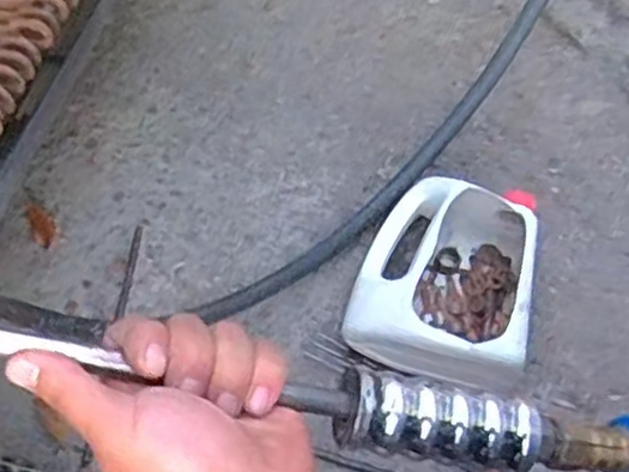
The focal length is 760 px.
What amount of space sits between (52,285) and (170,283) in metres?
0.14

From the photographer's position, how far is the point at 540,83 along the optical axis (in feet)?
3.46

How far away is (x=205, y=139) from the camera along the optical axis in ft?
3.29

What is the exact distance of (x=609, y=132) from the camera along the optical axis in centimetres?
100.4

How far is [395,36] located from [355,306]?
0.51m

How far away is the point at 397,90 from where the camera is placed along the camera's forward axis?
1.06 m

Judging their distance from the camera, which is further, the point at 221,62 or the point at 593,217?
the point at 221,62

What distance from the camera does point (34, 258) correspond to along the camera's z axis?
0.89 meters

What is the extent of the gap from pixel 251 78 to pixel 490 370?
1.822 feet

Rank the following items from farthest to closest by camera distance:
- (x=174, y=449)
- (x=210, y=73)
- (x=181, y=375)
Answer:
(x=210, y=73)
(x=181, y=375)
(x=174, y=449)

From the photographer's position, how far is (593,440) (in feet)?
1.37

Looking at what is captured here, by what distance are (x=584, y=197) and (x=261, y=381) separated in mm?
684

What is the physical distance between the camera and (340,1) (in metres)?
1.17

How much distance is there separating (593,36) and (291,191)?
20.07 inches

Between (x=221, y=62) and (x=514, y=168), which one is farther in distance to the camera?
(x=221, y=62)

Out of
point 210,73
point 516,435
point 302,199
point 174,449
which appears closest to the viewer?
point 174,449

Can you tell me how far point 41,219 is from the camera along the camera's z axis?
91.8 centimetres

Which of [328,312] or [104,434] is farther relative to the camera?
[328,312]

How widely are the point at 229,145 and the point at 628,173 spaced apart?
50.6 centimetres

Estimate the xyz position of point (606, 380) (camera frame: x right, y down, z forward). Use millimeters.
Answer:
(307, 152, 810)

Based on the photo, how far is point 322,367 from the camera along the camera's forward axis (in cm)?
79.2

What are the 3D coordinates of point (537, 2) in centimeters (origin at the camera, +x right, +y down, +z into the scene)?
(25.6, -26.9, 88.5)

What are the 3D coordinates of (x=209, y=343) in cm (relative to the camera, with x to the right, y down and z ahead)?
(-5.0, 5.1, 36.0)
